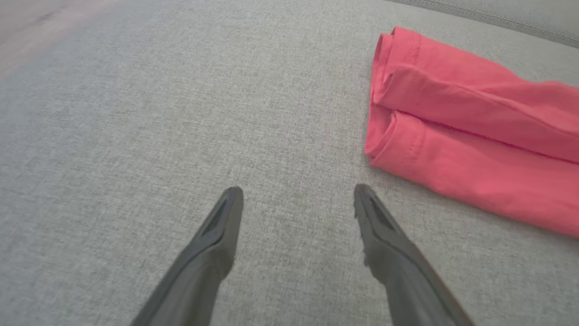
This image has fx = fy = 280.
Q1. camera to point (321, 109) distance pls
Report lengths in cm.
A1. Close to 17.5 centimetres.

Q2. Of point (69, 72) and point (518, 163), which lies nearer to the camera?
A2. Point (518, 163), by the look of it.

Q3. How far are point (386, 221) and point (508, 59) from each other? Report lengths in cm.
A3. Straight line: 26.0 centimetres.

Q4. Which has more distance from the camera: point (386, 221) or point (456, 56)?
A4. Point (456, 56).

